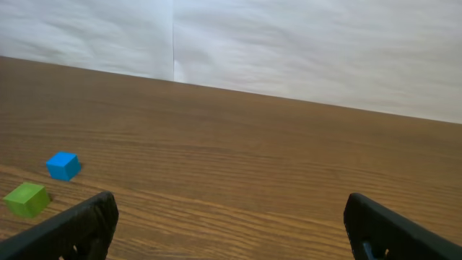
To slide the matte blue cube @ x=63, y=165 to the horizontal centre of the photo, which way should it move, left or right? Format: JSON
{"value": "right"}
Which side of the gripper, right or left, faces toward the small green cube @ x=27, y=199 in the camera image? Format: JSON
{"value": "left"}
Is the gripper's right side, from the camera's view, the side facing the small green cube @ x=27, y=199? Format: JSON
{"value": "no"}
